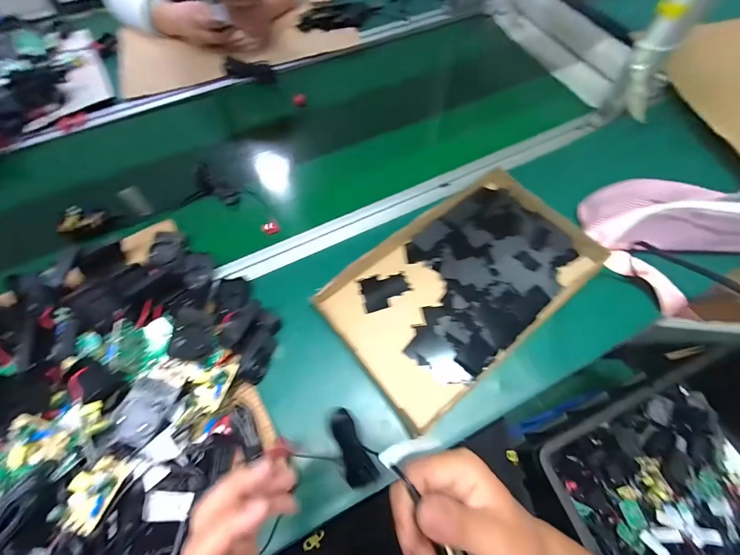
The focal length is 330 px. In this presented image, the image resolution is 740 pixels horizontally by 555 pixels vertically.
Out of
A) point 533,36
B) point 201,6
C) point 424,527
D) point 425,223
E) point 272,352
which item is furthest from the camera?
point 533,36

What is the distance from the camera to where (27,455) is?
29.6 cm

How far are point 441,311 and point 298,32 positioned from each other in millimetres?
718

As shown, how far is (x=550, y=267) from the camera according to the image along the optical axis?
443 millimetres

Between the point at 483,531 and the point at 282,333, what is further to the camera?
the point at 282,333

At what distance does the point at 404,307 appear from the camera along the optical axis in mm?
435

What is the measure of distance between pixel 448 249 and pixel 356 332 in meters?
0.175

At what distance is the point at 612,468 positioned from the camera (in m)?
0.705

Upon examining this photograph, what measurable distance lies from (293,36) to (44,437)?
0.817m

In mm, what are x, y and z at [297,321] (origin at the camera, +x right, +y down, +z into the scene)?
(-96, 58, 435)

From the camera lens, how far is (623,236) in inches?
17.46

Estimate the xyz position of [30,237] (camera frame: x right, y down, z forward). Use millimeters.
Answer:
(-625, -74, 606)

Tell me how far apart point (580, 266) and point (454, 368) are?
9.14 inches

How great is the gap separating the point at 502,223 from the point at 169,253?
0.476 m

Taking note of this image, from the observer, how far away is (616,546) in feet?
2.164

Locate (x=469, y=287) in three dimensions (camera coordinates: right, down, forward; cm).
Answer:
(13.0, 1.3, 42.8)

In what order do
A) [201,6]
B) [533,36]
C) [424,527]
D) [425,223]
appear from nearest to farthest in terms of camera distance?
1. [424,527]
2. [425,223]
3. [201,6]
4. [533,36]

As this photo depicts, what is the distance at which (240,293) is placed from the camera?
437 millimetres

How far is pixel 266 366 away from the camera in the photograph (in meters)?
0.404

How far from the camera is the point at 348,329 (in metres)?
0.412

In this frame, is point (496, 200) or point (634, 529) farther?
point (634, 529)

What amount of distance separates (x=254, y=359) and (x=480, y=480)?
25.1cm

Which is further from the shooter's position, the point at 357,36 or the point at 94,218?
the point at 357,36
